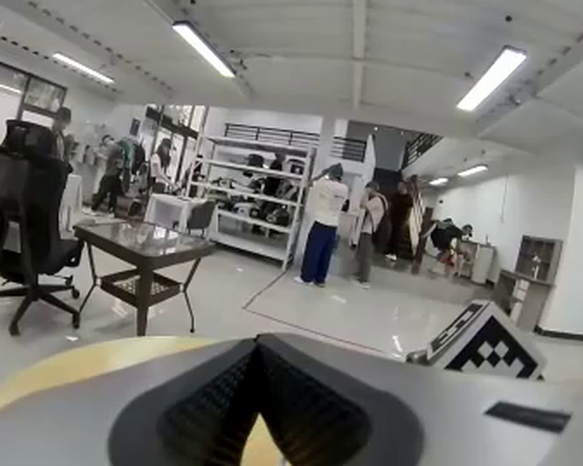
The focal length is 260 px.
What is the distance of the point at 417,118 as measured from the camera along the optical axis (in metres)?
3.542

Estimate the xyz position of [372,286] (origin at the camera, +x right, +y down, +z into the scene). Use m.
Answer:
(1.099, 0.724, 3.494)

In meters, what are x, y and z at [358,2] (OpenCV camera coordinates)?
(0.559, -1.654, 1.493)

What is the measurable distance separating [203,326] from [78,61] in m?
4.218

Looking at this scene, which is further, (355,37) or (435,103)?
(435,103)

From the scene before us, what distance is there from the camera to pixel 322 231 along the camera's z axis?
3148 mm

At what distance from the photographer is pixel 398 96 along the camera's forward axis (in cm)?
319.9

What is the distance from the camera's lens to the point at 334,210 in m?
3.115

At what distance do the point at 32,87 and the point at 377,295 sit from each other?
249.18 inches

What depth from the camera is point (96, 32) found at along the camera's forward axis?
221.2cm

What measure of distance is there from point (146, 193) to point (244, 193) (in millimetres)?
1401

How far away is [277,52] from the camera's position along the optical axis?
2685 mm

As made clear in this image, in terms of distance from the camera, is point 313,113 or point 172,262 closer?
point 172,262

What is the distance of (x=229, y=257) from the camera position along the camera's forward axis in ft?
11.312

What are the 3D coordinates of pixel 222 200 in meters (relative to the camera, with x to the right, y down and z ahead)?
(-1.059, -0.507, 3.877)

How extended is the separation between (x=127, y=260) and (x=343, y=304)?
219.1cm

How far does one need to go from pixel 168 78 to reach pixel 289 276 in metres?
3.897

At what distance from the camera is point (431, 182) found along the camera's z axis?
481.4cm

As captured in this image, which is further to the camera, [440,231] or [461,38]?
[440,231]

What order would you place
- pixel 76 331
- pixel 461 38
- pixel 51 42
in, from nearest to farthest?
pixel 76 331
pixel 461 38
pixel 51 42

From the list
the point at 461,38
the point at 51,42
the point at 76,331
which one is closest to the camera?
the point at 76,331

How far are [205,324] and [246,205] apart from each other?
2.459 m

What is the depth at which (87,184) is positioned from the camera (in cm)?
397.8
